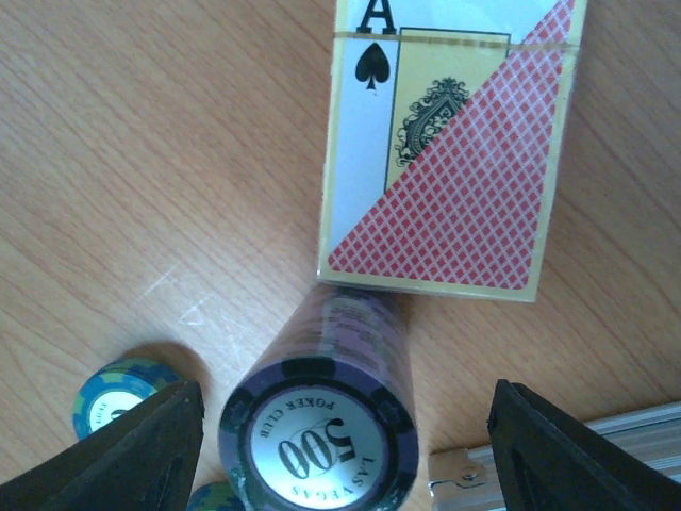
i need the depth for pixel column 263, row 145
Roughly is fine. 140 mm
Say which is more distant from the camera: pixel column 420, row 216 or pixel column 241, row 179. pixel column 241, row 179
How far from the camera would you say pixel column 542, row 196 is? Roughly is fine. 114 mm
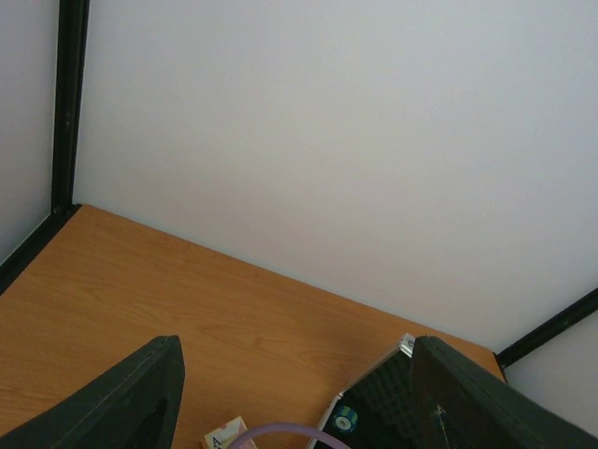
i need the depth for pixel column 172, row 142
Roughly is fine. 683 mm
Say which is more distant from the camera: pixel column 475, row 432 or pixel column 562, row 204. pixel column 562, row 204
How far from the camera would you say pixel column 118, row 15 is? Roughly is fine. 558 mm
